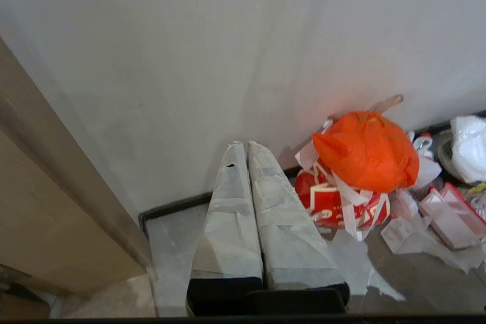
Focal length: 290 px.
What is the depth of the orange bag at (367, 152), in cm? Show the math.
Real span ≈ 19.8 cm
Edge pixels: (344, 115), (391, 191)
Span in the image = sqrt((391 - 344)^2 + (191 - 115)^2) = 89 px
Depth = focal length * real span / span in the image = 290 * 19.8 / 89 = 64.5 cm
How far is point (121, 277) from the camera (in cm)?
74.6
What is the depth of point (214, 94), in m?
0.557
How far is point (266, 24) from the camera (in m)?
0.465
